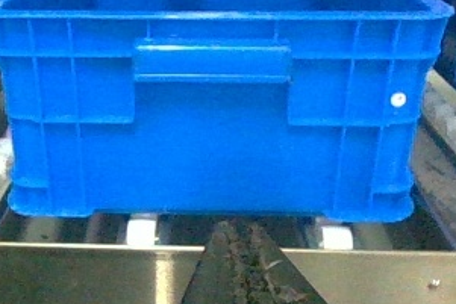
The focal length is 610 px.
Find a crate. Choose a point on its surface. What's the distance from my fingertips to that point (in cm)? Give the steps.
Where the fingertips would meet: at (227, 267), depth ≈ 10.1 cm
Crate: at (187, 73), depth ≈ 39.9 cm
Ahead = object depth - fingertip depth = 39.9 - 10.1 = 29.8 cm
Right of the fingertips ≈ 0.0 cm
Down from the fingertips ≈ -6.0 cm
Total distance = √(ahead² + right² + down²) = √(29.8² + 0.0² + (-6.0)²) = 30.4 cm
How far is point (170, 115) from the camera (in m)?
0.427
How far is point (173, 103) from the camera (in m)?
0.422
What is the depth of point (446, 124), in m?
0.669
